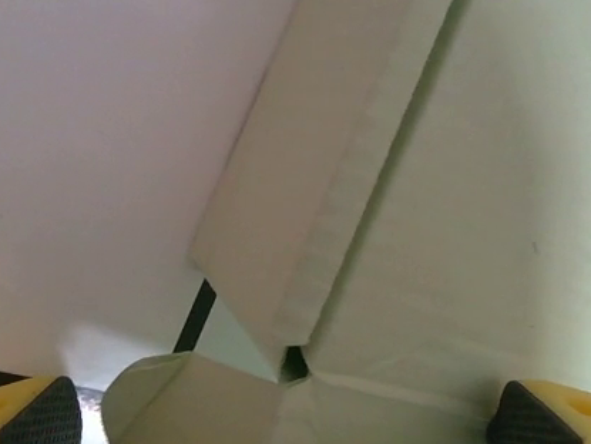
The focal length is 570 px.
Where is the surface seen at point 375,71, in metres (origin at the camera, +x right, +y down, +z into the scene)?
(0.010, -0.019, 0.072)

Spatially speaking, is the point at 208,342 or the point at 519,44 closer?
the point at 519,44

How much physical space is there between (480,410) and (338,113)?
0.188 feet

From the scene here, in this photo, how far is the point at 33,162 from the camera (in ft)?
0.289

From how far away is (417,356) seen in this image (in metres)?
0.086

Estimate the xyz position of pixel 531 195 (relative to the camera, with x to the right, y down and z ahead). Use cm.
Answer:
(3.8, -0.4, 9.1)

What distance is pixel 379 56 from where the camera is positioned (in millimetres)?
73

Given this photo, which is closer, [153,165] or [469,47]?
[469,47]

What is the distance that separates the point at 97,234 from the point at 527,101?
0.238 feet

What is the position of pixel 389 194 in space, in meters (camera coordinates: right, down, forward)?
(0.013, -0.004, 0.076)

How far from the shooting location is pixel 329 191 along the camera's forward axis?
0.236ft

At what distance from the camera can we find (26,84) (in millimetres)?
85

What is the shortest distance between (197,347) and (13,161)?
48mm

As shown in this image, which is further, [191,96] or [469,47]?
[191,96]

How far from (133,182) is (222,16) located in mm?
33

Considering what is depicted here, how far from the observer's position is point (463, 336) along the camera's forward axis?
0.091m

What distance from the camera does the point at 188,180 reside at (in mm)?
101

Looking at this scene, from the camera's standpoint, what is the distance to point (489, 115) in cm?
8.2

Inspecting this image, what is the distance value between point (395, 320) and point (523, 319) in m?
0.029

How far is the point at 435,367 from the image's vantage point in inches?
3.49

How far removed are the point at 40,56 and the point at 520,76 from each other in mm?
73
